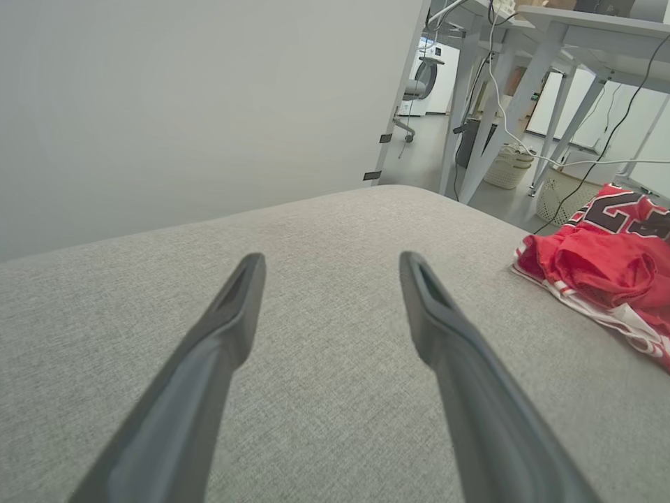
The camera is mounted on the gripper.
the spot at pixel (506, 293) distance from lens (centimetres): 33.2
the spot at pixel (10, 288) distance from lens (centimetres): 20.1
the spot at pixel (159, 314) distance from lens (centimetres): 20.6
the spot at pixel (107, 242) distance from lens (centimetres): 27.5
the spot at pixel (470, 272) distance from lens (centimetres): 35.3
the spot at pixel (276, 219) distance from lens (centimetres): 37.6
